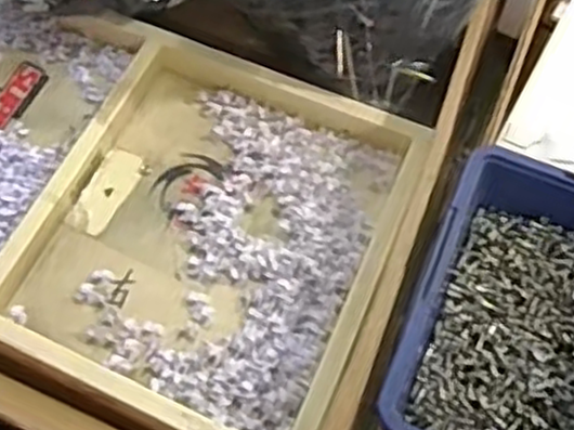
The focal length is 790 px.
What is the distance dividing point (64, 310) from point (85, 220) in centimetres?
5.0

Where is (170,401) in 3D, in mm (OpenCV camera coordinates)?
(-51, 81, 348)

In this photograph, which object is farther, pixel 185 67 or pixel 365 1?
pixel 185 67

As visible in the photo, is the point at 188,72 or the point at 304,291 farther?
the point at 188,72

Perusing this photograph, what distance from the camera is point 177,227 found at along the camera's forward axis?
0.404 meters

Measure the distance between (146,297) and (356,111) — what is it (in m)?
0.149

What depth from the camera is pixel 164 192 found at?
41.7cm

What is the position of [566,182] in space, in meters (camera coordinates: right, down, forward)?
(0.123, -0.015, 0.369)

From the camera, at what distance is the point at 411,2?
1.327 feet

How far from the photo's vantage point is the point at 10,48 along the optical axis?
45.1 cm

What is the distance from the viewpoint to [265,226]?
409 millimetres

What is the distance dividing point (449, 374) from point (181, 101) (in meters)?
0.206

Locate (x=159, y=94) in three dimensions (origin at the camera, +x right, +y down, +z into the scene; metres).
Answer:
(-0.073, -0.069, 0.444)

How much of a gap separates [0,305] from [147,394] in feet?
0.277

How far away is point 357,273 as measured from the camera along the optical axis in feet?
1.256

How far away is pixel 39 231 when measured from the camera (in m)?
0.379

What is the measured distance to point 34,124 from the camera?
43.0 centimetres

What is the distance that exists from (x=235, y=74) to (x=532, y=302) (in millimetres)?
191

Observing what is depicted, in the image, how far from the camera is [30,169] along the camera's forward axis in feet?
1.345

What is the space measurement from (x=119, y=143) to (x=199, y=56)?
6.6 centimetres

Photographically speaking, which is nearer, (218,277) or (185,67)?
(218,277)
